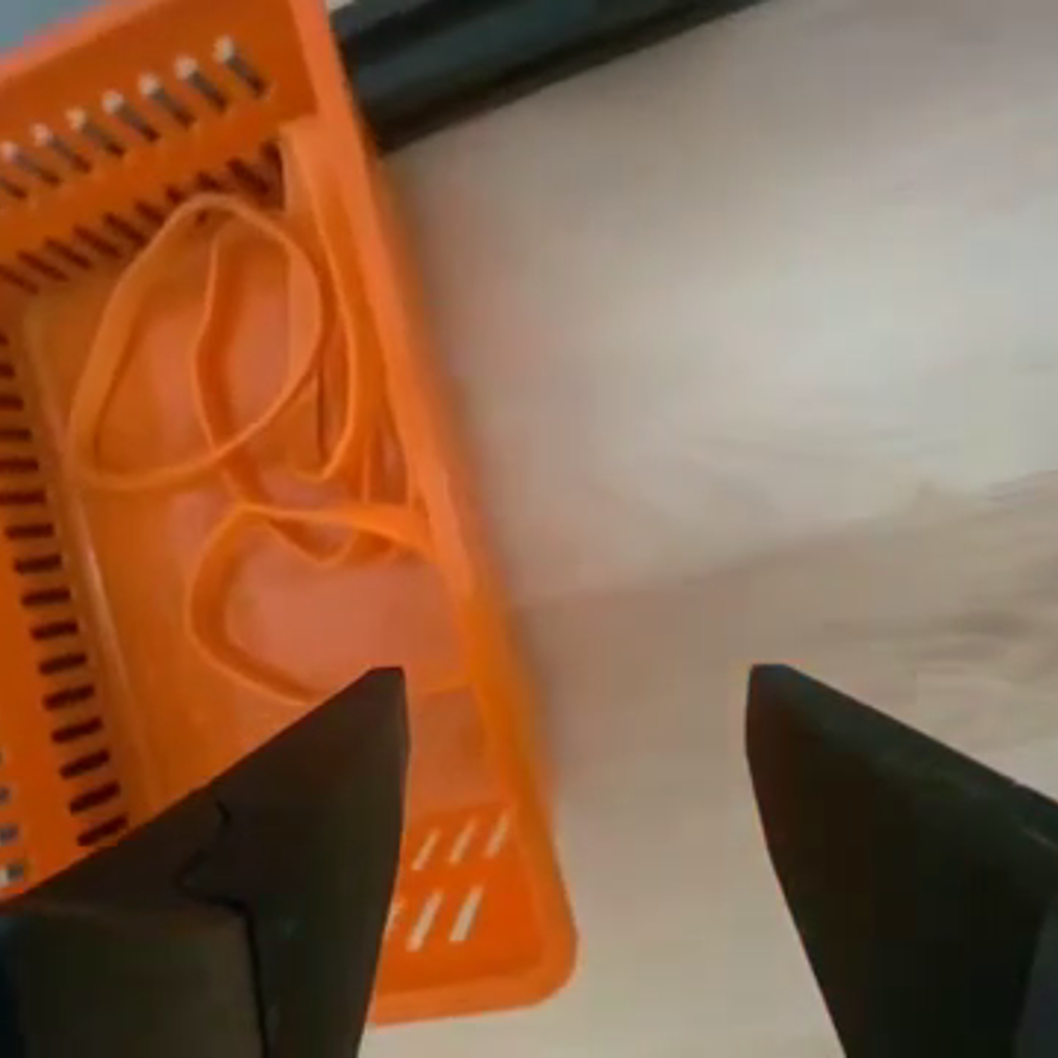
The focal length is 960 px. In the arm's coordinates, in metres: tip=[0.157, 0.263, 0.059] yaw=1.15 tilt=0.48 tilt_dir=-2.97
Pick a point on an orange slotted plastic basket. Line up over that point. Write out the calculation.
Orange slotted plastic basket: pixel (116, 474)
Spot straight below the gripper: (662, 656)
Error right in the image ≈ -0.114 m
Error up in the image ≈ 0.038 m
Image right, in the arm's axes = (cos(yaw), sin(yaw)) = (cos(1.15), sin(1.15)) = (0.408, 0.913)
Image up, in the arm's axes = (-sin(yaw), cos(yaw)) = (-0.913, 0.408)
Move = error right * image right + error up * image up = -0.114 * (0.408, 0.913) + 0.038 * (-0.913, 0.408) = (-0.081, -0.089) m
Goal = tip + move = (0.157, 0.263) + (-0.081, -0.089) = (0.076, 0.174) m
Distance to move = sqrt((-0.081)^2 + (-0.089)^2) = 0.120 m
Already lined up (within 0.02 m)? 0.120 >= 0.02, so no
